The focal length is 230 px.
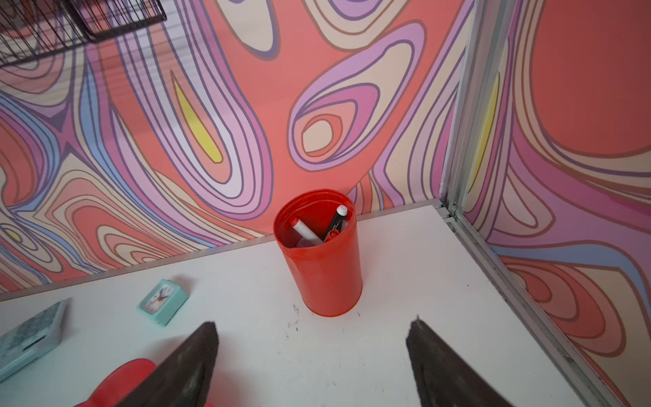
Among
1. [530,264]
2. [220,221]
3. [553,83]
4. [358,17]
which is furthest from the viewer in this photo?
[220,221]

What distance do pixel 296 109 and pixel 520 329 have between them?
0.431 metres

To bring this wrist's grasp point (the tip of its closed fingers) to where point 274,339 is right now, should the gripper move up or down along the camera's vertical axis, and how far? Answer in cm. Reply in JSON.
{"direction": "down", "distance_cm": 14.3}

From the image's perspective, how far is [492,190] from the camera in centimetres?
39.4

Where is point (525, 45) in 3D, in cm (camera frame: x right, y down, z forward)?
(26.5, -18.4, 28.5)

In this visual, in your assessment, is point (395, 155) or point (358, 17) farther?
point (395, 155)

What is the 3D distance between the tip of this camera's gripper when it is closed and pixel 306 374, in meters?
0.266

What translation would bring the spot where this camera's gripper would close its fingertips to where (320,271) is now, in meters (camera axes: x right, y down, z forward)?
(0.009, 0.030, 0.189)

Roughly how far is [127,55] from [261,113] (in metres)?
0.198

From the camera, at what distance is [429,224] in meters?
0.439

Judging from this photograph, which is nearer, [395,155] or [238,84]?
[238,84]

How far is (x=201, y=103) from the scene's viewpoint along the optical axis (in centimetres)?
37.3

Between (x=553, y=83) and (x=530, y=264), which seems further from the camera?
(x=530, y=264)

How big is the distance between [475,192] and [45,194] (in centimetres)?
83.6

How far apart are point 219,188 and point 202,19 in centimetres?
26.1

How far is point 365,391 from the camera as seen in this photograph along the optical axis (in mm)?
278

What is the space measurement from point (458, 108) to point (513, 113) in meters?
0.087

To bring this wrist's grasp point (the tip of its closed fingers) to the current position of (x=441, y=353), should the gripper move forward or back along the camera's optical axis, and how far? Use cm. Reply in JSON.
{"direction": "back", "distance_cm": 2.2}

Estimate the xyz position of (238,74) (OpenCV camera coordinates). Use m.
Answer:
(-0.117, -0.186, 0.354)

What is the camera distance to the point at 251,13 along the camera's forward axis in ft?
1.027

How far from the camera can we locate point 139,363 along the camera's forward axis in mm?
308

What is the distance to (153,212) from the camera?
0.482 meters

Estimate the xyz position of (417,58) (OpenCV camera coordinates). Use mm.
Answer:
(163, -211, 357)

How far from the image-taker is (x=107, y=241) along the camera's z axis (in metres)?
0.515

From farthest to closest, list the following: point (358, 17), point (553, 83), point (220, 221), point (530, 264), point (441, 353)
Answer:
point (220, 221)
point (530, 264)
point (358, 17)
point (553, 83)
point (441, 353)

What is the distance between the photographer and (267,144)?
420 mm

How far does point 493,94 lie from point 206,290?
579mm
